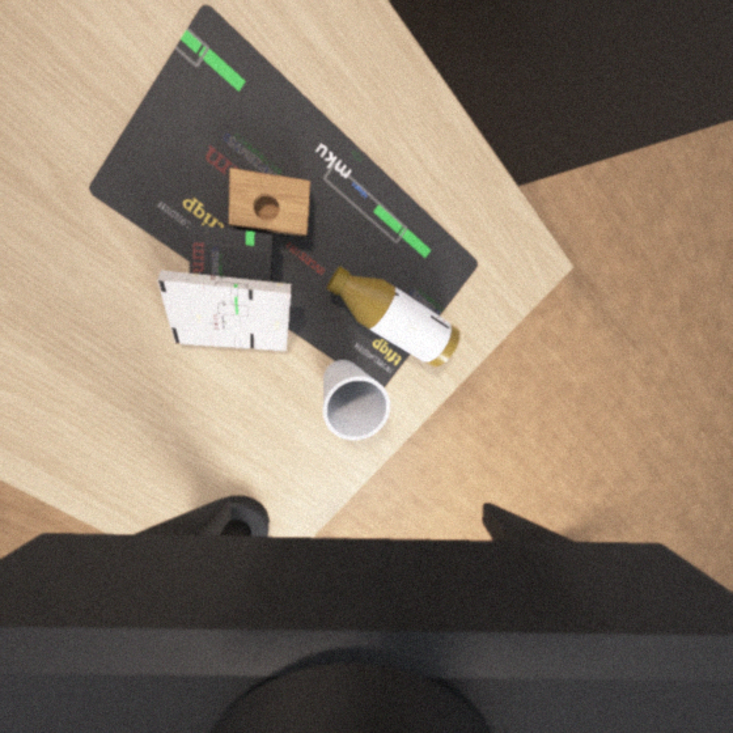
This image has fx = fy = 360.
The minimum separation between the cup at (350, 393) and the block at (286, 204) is 15.3 centimeters.
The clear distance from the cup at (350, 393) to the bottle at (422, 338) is 4.7 centimeters.
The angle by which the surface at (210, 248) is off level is 0 degrees.
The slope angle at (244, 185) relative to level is 0 degrees.
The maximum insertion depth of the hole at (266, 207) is 1.7 centimeters.
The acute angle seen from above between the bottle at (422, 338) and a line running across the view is 32 degrees.
